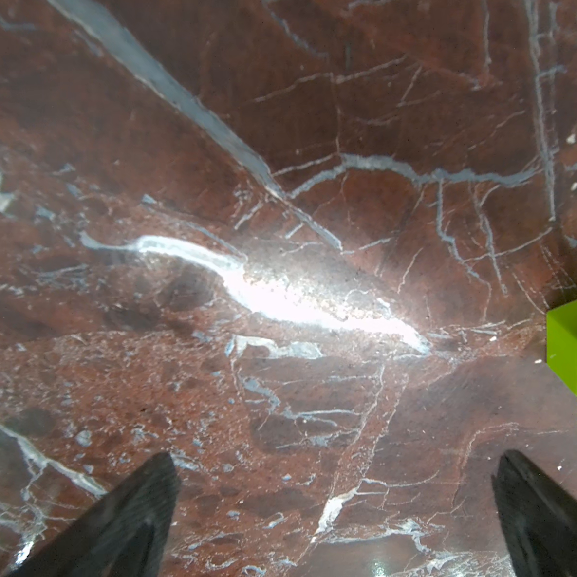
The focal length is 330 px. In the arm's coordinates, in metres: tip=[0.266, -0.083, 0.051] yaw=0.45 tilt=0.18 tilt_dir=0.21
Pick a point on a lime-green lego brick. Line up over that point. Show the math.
Lime-green lego brick: pixel (563, 320)
Spot straight below the gripper: (318, 363)
Gap right in the image ≈ 0.096 m
Gap up in the image ≈ 0.016 m
Image right, in the arm's axes = (cos(yaw), sin(yaw)) = (cos(0.45), sin(0.45)) = (0.900, 0.435)
Image up, in the arm's axes = (-sin(yaw), cos(yaw)) = (-0.435, 0.900)
Move = gap right × image right + gap up × image up = 0.096 × (0.900, 0.435) + 0.016 × (-0.435, 0.900) = (0.079, 0.056) m
Goal = tip + move = (0.266, -0.083) + (0.079, 0.056) = (0.345, -0.027) m
Distance to move = √(0.079² + 0.056²) = 0.097 m
Lined up to begin with (within 0.02 m)? 0.097 ≥ 0.02, so no
